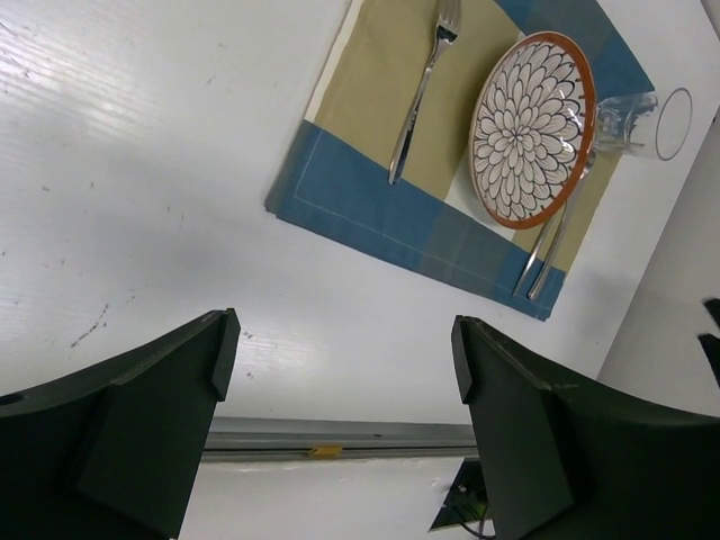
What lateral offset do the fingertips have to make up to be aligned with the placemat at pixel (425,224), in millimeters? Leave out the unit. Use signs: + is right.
74
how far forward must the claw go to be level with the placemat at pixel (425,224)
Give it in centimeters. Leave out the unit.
25.8
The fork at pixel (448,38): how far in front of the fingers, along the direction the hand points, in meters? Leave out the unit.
0.349
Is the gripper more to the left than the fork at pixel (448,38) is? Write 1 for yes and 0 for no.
1
